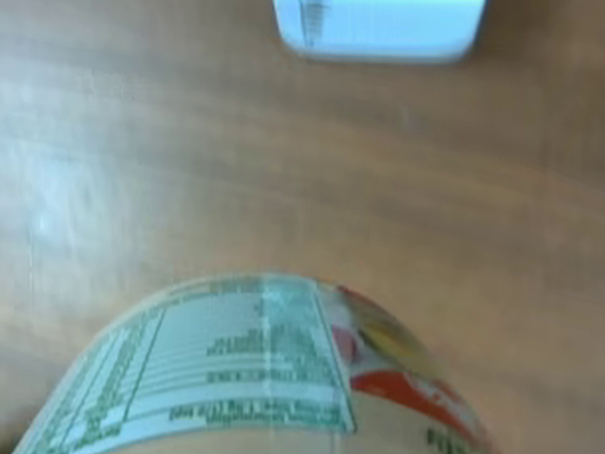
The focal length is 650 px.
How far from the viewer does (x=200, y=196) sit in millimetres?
328

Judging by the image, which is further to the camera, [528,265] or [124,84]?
[124,84]

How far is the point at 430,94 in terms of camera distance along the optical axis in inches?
12.74

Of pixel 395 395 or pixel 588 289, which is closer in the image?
pixel 395 395

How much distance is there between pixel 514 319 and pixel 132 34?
9.52 inches

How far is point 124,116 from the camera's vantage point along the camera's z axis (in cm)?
33.9

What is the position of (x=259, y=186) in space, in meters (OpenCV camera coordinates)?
(-0.022, -0.020, 0.326)

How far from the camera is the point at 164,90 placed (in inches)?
13.32

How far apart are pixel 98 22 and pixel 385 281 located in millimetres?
205

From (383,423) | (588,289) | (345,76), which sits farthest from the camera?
(345,76)

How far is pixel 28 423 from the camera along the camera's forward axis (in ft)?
1.055

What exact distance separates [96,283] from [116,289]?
11 mm

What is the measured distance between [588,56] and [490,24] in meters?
0.048

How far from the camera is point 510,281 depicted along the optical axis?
30.8 cm

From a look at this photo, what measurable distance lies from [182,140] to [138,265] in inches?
2.69

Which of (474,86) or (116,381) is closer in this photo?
(116,381)

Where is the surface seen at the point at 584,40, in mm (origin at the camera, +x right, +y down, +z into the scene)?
(133, -88, 320)

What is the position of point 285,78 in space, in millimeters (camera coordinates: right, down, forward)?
(-9, -75, 332)

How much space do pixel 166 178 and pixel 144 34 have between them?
0.258 ft

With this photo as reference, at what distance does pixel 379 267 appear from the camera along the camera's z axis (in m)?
0.315

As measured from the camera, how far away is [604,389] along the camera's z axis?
29.7 cm

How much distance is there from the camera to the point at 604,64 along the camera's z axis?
1.042 feet

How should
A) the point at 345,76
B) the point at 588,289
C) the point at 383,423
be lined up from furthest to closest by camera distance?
1. the point at 345,76
2. the point at 588,289
3. the point at 383,423
